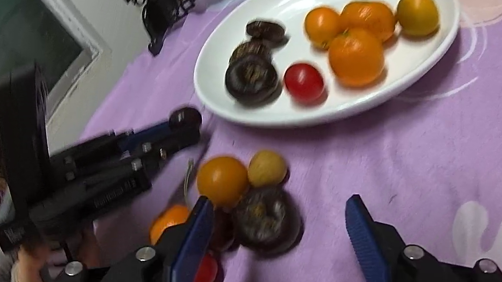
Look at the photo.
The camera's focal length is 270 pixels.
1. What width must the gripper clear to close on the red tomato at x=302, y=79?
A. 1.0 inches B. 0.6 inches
A.
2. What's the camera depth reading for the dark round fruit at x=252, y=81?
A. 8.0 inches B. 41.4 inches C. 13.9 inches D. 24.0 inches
A.
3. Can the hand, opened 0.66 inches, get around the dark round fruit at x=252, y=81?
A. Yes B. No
B.
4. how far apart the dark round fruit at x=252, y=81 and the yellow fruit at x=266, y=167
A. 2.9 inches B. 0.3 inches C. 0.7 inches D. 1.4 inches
A.
